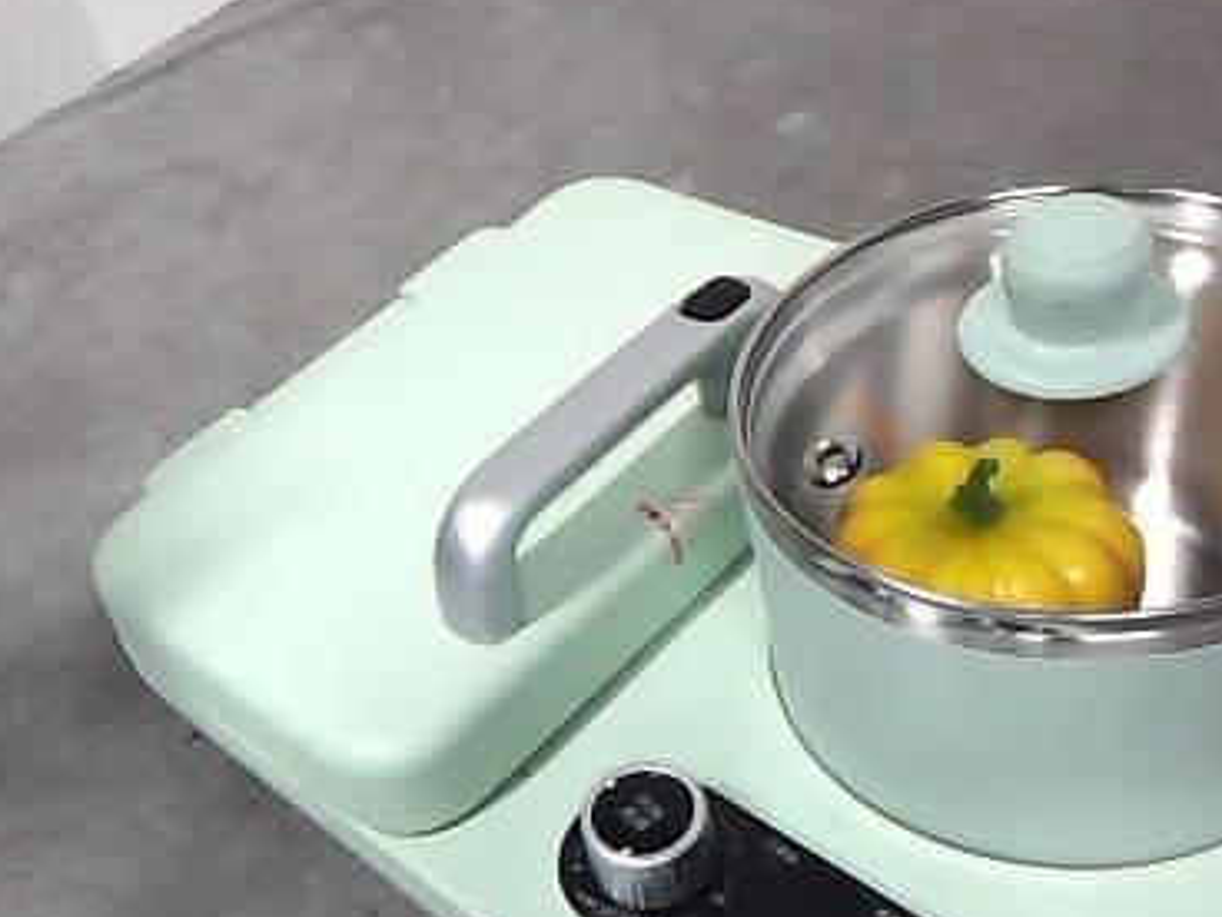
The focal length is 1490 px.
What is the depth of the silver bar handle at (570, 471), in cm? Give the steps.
Real span ≈ 13.1 cm
Edge pixels: (443, 606), (755, 279)
Span in pixels = √((755 - 443)² + (606 - 279)²) = 452 px
Distance = focal length × real span / span in pixels = 1490 × 13.1 / 452 = 43.2 cm
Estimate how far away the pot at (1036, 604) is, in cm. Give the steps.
Real span ≈ 15.5 cm
Edge pixels: (986, 851), (1122, 190)
Span in pixels = √((1122 - 986)² + (851 - 190)²) = 675 px
Distance = focal length × real span / span in pixels = 1490 × 15.5 / 675 = 34.2 cm
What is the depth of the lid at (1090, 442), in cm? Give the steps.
Real span ≈ 10.1 cm
Edge pixels: (1090, 191), (1090, 642)
Span in pixels = 642 - 191 = 451 px
Distance = focal length × real span / span in pixels = 1490 × 10.1 / 451 = 33.4 cm
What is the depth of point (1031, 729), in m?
0.329
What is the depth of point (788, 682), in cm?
39.9
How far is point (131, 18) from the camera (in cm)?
149.3
